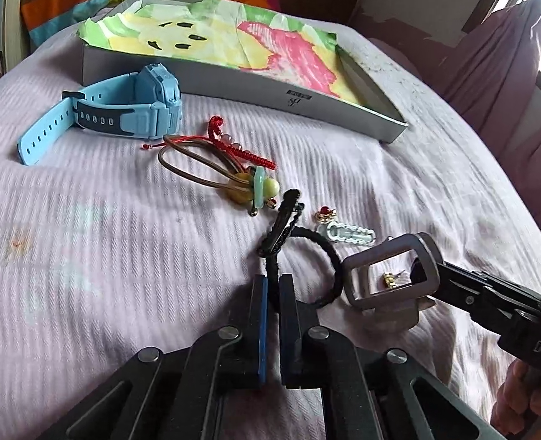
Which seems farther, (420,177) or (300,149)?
(420,177)

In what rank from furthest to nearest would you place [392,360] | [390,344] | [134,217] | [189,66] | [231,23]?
[231,23] > [189,66] > [390,344] > [134,217] > [392,360]

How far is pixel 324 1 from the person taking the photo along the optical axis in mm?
1170

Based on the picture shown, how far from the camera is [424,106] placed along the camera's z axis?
378mm

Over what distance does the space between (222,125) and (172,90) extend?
48 mm

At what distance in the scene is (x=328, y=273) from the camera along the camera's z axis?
14.8cm

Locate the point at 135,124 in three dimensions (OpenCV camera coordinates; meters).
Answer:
(-0.076, -0.054, 0.123)

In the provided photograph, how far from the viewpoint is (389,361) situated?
62 millimetres

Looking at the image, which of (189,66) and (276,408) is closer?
(276,408)

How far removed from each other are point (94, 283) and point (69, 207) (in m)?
0.04

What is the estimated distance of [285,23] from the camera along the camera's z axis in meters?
0.32

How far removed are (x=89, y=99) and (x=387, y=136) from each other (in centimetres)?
29.3

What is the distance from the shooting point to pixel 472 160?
0.32 metres

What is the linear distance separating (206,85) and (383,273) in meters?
0.19

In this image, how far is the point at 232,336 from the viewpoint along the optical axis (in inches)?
2.92

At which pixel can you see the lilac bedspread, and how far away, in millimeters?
[59,227], 79 millimeters

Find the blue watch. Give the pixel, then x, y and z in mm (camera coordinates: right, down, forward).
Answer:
(117, 113), at (-84, -59, 114)

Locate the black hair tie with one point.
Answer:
(324, 269)

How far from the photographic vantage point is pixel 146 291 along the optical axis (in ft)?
0.29

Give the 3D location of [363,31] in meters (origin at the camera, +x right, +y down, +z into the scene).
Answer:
(0.611, -1.236, 1.266)
